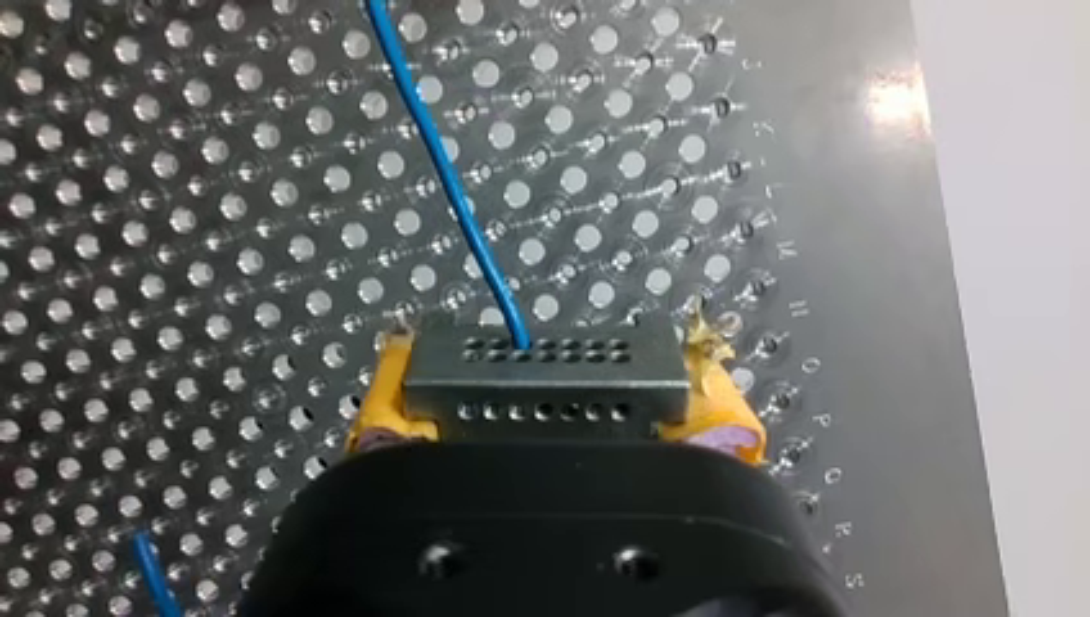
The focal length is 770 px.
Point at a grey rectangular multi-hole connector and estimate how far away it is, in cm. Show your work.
Pixel: (595, 384)
Endpoints: (404, 387), (684, 376)
Apparent span = √((684 - 404)² + (387 - 376)²) = 280 px
Physical span ≈ 4.3 cm
Distance = focal length · physical span / apparent span = 770 · 4.3 / 280 = 11.8 cm
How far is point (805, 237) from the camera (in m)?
0.254
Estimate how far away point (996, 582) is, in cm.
26.8
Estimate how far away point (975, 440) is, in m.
0.260
